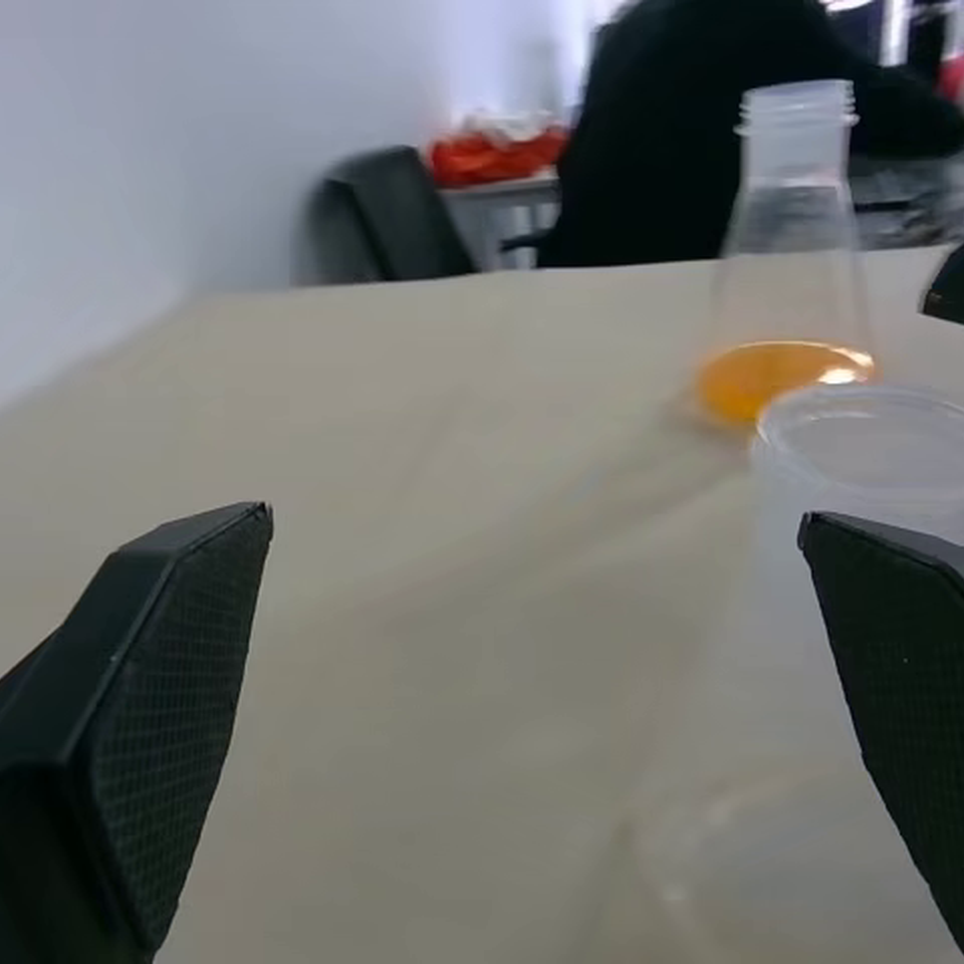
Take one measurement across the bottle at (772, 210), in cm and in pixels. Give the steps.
Real span ≈ 13.4 cm
Endpoints: (762, 90), (787, 390)
Span in pixels = sqrt((787 - 762)^2 + (390 - 90)^2) = 301 px
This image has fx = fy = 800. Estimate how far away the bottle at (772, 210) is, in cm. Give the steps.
Distance = focal length * real span / span in pixels = 800 * 13.4 / 301 = 35.6 cm
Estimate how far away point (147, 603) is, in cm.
6.8
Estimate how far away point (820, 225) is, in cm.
35.1
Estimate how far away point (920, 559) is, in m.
0.077
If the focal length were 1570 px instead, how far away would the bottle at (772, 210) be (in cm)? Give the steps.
Distance = focal length * real span / span in pixels = 1570 * 13.4 / 301 = 69.9 cm
